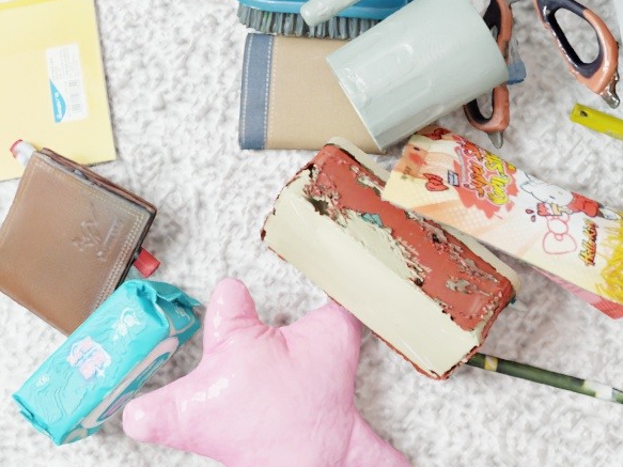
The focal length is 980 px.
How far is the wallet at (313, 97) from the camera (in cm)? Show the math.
Edge pixels: (238, 143), (376, 143)
Actual span ≈ 10.4 cm
Span in the image = 376 − 238 = 138 px
Distance = focal length × actual span ÷ span in the image = 980 × 10.4 ÷ 138 = 73.9 cm
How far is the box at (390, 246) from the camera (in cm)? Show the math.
Edge pixels: (291, 178), (486, 337)
Actual span ≈ 17.4 cm
Span in the image = √((486 − 291)² + (337 − 178)²) = 252 px
Distance = focal length × actual span ÷ span in the image = 980 × 17.4 ÷ 252 = 67.7 cm
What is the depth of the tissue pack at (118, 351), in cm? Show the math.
Edge pixels: (179, 288), (39, 431)
Actual span ≈ 14.2 cm
Span in the image = √((179 − 39)² + (431 − 288)²) = 200 px
Distance = focal length × actual span ÷ span in the image = 980 × 14.2 ÷ 200 = 69.6 cm
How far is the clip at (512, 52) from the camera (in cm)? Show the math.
Edge pixels: (495, 26), (513, 85)
Actual span ≈ 4.7 cm
Span in the image = √((513 − 495)² + (85 − 26)²) = 62 px
Distance = focal length × actual span ÷ span in the image = 980 × 4.7 ÷ 62 = 74.3 cm
